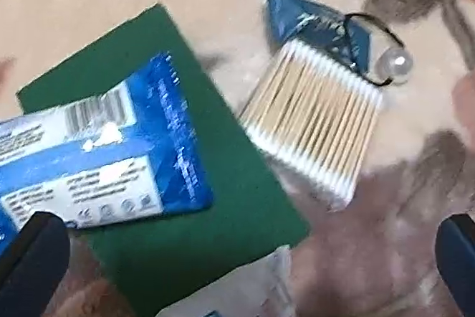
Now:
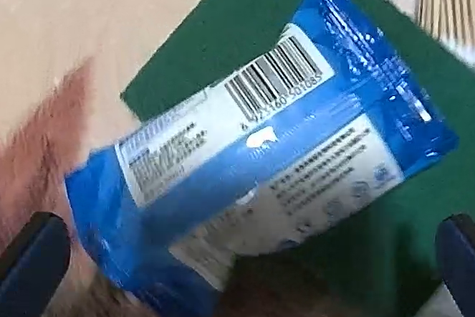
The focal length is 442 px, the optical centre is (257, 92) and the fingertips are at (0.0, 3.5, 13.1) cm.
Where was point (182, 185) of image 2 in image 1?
[18, 162]
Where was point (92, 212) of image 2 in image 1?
out of view
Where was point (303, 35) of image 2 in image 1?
[126, 91]
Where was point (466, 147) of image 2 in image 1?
[227, 207]
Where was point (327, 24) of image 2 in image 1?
[149, 89]
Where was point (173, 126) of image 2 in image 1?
[30, 123]
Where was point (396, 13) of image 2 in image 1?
[216, 96]
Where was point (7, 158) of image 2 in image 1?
out of view
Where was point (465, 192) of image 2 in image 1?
[218, 239]
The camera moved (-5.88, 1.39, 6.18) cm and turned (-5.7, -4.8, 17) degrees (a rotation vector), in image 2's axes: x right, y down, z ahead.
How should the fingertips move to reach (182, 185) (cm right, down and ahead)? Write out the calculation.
In image 1: (18, 162)
Lens distortion: too large to triangulate
Depth ≈ 12.7 cm
Right of the camera = (x - centre x) · depth / focal length = (182 - 257) · 12.7 / 442 = -2.2 cm
Down from the camera = (y - centre y) · depth / focal length = (185 - 92) · 12.7 / 442 = 2.7 cm
From the fingertips = (right, down, depth) - fingertips = (-2.2, 2.7, 12.7) - (0.0, 3.5, 13.1) = (-2.2, -0.8, -0.4) cm
If I closed now, would that point be between the fingertips? maybe
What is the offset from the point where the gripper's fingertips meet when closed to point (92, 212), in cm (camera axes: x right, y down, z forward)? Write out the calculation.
In image 1: out of view, so can't triangulate
Depth ≈ 13.7 cm
Right of the camera ≈ -5.5 cm
Down from the camera ≈ 4.0 cm
From the fingertips = (right, down, depth) - fingertips = (-5.5, 4.0, 13.7) - (0.0, 3.5, 13.1) = (-5.5, 0.5, 0.6) cm
If I closed now, would that point be between the fingertips? no
